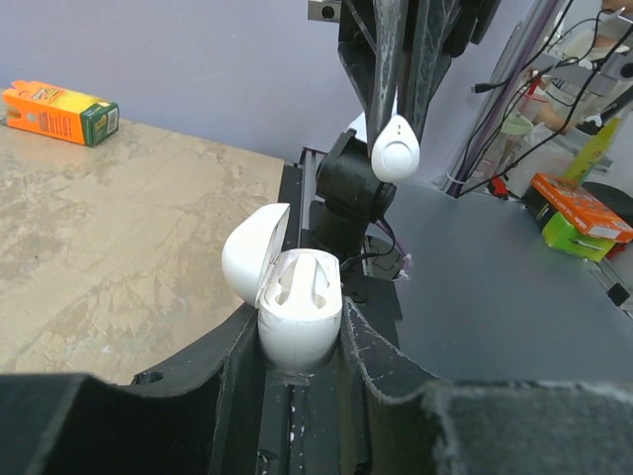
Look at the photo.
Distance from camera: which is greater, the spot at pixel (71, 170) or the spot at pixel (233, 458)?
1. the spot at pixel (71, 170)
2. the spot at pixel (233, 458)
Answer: 1.
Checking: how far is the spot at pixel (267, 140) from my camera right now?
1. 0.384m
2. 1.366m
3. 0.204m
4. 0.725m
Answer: 4.
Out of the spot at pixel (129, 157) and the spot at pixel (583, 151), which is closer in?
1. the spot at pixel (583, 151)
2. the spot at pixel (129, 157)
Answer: 2.
